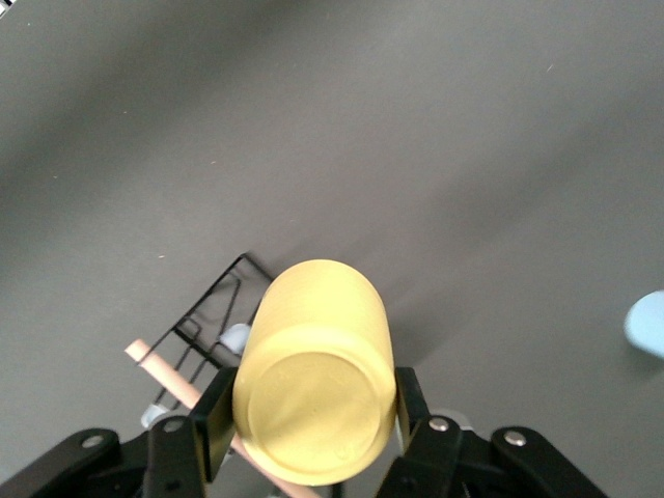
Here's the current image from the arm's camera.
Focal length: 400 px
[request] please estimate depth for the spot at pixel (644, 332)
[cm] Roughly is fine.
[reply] Around 48 centimeters.
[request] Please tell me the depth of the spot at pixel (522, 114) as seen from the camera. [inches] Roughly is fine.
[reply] Somewhere near 18 inches.
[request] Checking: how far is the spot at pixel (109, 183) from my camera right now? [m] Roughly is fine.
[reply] Its depth is about 0.46 meters.
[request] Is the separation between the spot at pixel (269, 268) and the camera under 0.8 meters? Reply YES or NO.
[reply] YES
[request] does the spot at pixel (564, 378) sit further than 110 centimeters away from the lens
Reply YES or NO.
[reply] NO
